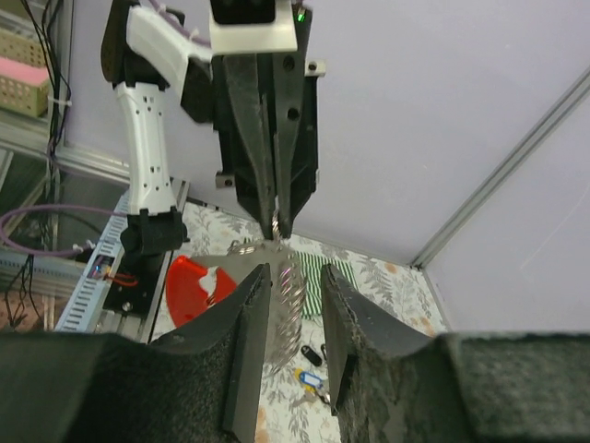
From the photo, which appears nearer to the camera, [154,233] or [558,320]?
[154,233]

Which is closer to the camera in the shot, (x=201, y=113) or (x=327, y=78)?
(x=201, y=113)

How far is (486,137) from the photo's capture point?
0.87 metres

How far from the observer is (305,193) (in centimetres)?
26.9

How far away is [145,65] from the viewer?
51.7 centimetres

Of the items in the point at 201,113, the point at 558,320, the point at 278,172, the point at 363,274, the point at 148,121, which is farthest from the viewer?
the point at 363,274

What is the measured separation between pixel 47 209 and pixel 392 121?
737mm

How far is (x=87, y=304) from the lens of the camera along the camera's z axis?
56.3 cm

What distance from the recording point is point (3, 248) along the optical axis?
605 millimetres

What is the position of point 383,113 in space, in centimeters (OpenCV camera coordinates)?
(19.5, -25.4, 81.8)

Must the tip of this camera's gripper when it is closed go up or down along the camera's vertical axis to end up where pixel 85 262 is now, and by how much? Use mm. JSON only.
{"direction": "down", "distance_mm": 45}

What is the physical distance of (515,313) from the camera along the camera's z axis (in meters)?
0.80

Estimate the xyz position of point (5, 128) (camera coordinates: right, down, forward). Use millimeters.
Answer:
(-623, -206, 760)

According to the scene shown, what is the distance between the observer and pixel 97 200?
2.515ft

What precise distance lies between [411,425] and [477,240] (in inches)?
40.39

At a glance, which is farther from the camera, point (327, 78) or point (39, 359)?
point (327, 78)

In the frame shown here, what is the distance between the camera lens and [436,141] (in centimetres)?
87.1

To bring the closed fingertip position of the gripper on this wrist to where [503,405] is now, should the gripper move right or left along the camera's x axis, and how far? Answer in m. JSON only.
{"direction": "right", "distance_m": 0.018}

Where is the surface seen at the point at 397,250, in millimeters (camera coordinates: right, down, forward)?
(304, 76, 1103)

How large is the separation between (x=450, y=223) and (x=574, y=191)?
12.79 inches

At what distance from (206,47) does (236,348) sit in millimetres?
434

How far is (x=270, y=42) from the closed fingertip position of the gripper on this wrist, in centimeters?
15.7

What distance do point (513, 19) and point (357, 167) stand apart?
431 mm

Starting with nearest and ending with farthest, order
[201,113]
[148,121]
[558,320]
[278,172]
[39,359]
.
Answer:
[39,359] < [278,172] < [201,113] < [148,121] < [558,320]

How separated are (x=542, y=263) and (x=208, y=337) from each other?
35.00 inches

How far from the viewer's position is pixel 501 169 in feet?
3.01

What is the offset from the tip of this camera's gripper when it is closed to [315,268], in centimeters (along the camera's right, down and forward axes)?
(4.2, 8.2, 71.0)
